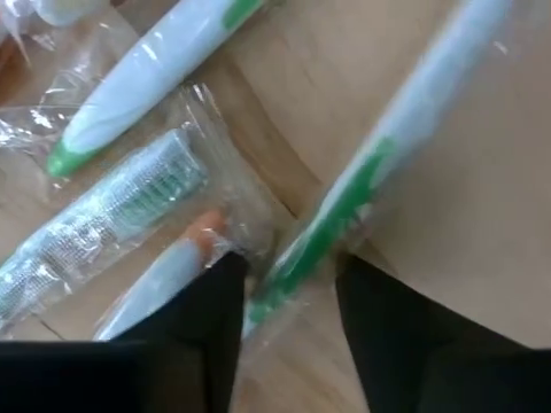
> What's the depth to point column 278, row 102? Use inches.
3.7 in.
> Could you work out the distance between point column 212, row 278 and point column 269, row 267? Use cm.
2.0 cm.
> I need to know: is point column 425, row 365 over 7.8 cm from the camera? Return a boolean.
False
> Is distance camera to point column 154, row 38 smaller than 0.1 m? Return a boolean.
True
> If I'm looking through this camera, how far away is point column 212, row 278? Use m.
0.085 m.
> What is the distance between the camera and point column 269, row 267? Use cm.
10.0 cm.
